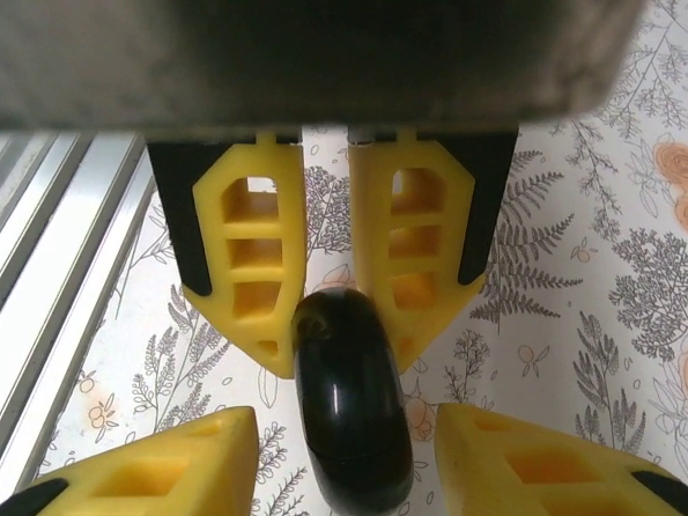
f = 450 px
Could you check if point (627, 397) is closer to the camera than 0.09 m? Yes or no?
No
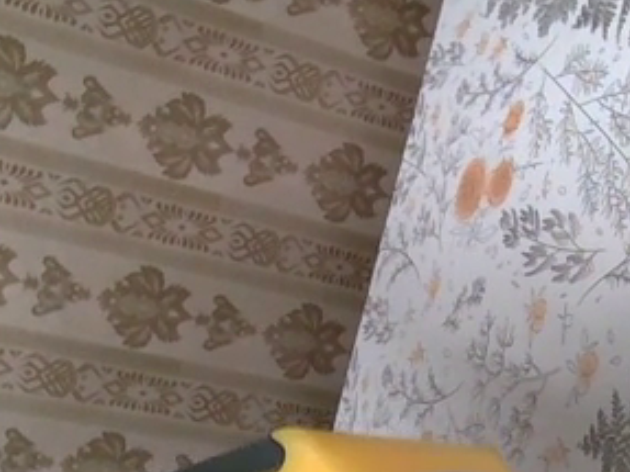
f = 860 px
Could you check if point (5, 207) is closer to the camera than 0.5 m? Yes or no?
No
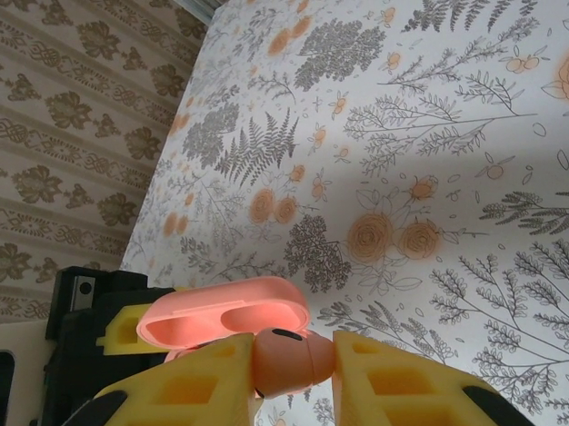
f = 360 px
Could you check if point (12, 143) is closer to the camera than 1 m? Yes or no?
Yes
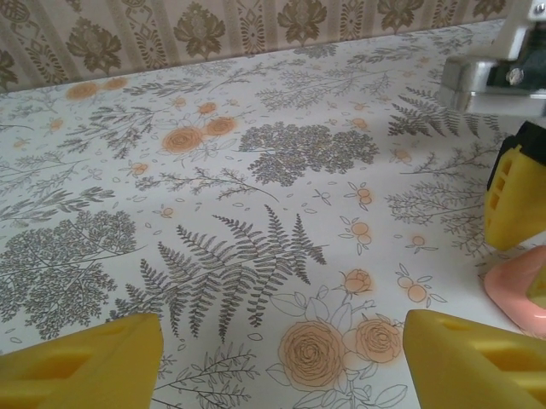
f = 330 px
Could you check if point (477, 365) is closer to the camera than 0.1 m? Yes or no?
Yes
